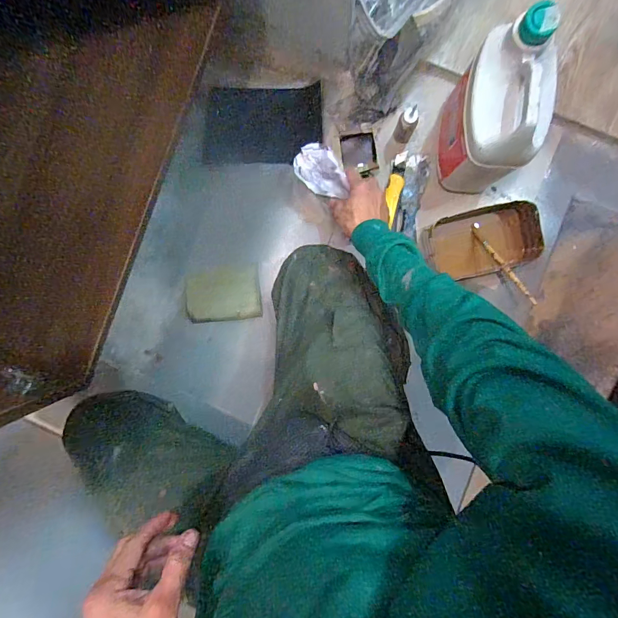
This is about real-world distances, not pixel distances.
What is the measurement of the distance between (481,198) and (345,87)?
1.016 ft

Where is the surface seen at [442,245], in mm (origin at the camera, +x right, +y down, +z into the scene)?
(245, -116, 685)

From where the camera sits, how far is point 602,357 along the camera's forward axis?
65.1 centimetres

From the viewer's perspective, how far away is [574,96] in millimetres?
622

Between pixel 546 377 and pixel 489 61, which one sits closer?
pixel 546 377

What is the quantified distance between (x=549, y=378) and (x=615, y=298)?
499 millimetres

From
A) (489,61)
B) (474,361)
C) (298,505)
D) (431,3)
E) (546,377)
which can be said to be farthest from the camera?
(431,3)

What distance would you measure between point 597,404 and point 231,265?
0.577m

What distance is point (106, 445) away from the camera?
0.520 m

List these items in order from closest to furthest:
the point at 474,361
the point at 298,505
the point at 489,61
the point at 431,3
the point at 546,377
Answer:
the point at 546,377 < the point at 474,361 < the point at 298,505 < the point at 489,61 < the point at 431,3

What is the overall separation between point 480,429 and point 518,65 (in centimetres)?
45.0

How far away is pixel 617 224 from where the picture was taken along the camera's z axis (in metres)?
0.627

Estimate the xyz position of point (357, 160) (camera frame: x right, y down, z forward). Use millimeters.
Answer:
(87, -265, 667)

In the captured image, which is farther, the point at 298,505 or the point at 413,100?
the point at 413,100

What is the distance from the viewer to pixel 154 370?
0.707m

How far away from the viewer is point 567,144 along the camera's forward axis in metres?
0.637

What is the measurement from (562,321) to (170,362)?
0.712 meters

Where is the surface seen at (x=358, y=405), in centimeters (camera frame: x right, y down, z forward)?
(5.9, 11.4, 44.5)

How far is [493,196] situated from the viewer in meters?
0.665

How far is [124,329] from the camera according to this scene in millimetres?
704

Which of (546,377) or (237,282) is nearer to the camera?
(546,377)

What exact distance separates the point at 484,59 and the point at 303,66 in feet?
0.987

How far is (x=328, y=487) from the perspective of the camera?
39.2 cm
